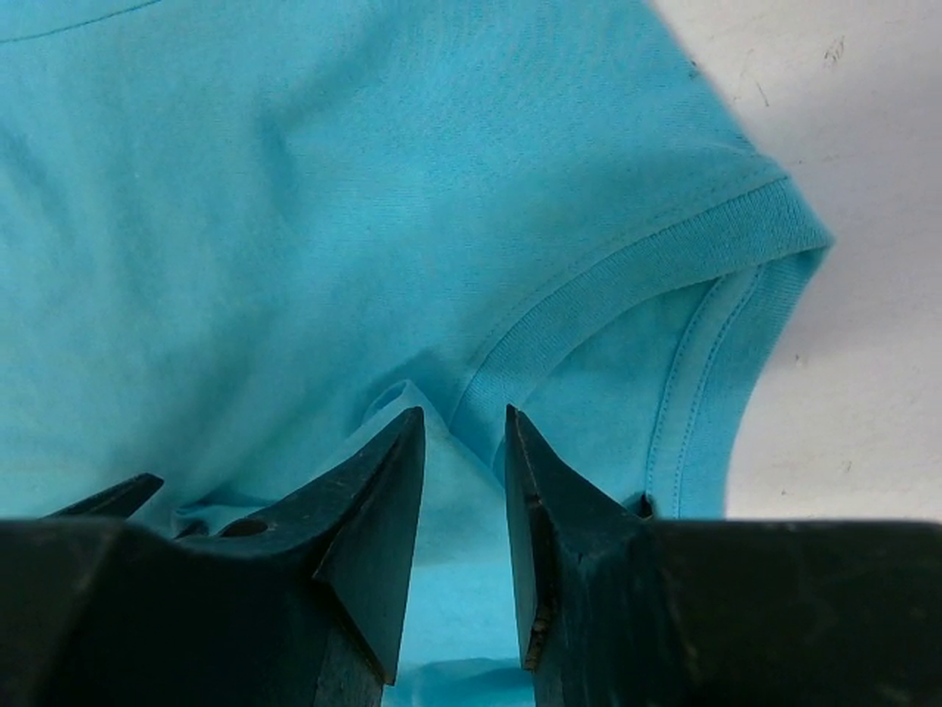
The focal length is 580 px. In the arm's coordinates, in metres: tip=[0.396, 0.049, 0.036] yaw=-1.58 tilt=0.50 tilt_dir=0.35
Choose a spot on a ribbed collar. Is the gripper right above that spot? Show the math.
Ribbed collar: at (633, 280)
Spot straight below the gripper: (480, 384)
Offset right in the picture ≈ 0.041 m
Offset up in the picture ≈ 0.033 m
Picture right, in the arm's axes = (cos(yaw), sin(yaw)) = (cos(-1.58), sin(-1.58)) = (-0.009, -1.000)
Picture up, in the arm's axes = (-sin(yaw), cos(yaw)) = (1.000, -0.009)
Move = offset right × picture right + offset up × picture up = 0.041 × (-0.009, -1.000) + 0.033 × (1.000, -0.009) = (0.033, -0.041) m
Target = tip + move = (0.396, 0.049) + (0.033, -0.041) = (0.429, 0.008) m
Distance to move = √(0.033² + (-0.041)²) = 0.053 m
Lined up (within 0.02 m)? 0.053 ≥ 0.02, so no
